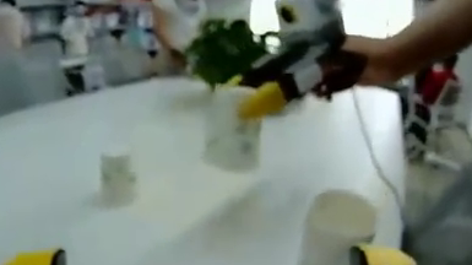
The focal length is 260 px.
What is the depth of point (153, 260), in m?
0.287
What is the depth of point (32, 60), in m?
0.902
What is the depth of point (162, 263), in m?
0.283
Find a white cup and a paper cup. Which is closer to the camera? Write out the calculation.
White cup: at (340, 218), depth ≈ 19.8 cm
Paper cup: at (231, 138), depth ≈ 27.0 cm
Comparison: 19.8 < 27.0
Closer to the camera: white cup
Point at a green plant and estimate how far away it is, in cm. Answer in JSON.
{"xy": [226, 49], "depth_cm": 73.7}
